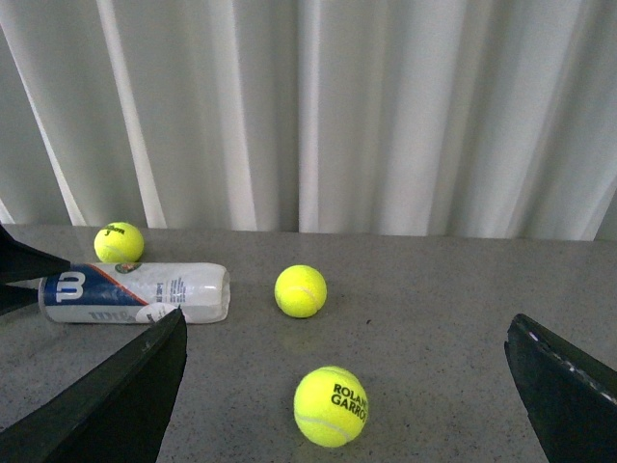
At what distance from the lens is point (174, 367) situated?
0.092m

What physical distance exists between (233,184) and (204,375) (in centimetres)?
34.2

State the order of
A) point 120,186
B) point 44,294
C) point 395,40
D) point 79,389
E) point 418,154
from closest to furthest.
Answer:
1. point 79,389
2. point 44,294
3. point 395,40
4. point 418,154
5. point 120,186

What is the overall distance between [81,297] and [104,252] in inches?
5.15

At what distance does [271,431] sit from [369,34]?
20.36 inches

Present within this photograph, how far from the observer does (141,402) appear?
7.8cm

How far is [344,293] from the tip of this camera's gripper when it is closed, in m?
0.455

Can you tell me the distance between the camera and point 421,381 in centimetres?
41.7

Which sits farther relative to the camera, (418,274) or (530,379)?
(418,274)

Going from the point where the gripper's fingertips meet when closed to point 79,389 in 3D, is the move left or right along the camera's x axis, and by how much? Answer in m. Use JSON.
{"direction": "left", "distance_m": 0.050}

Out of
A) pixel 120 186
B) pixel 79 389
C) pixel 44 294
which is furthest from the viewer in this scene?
pixel 120 186

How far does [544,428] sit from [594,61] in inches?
26.56

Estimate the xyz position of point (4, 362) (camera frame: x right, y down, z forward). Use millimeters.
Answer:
(-348, 144, 434)

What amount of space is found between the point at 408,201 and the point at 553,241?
284mm

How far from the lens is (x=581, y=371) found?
0.075 meters

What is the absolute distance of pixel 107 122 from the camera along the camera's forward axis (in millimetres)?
626

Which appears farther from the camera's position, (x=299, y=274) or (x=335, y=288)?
(x=335, y=288)

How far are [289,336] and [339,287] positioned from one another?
121 mm

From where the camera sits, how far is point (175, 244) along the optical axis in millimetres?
662

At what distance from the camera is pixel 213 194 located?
2.281ft

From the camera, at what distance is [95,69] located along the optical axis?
1.905ft

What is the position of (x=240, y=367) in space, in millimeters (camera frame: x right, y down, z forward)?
(-77, 147, 430)

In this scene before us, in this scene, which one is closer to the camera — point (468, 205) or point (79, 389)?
point (79, 389)

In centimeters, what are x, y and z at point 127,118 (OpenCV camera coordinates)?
(-27.7, -18.1, 58.3)

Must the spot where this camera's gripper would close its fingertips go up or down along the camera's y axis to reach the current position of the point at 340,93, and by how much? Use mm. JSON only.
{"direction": "up", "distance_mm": 236}

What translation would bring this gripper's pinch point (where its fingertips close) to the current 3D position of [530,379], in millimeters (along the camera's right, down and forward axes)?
(44, 11, -11)

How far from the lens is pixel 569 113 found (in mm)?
607
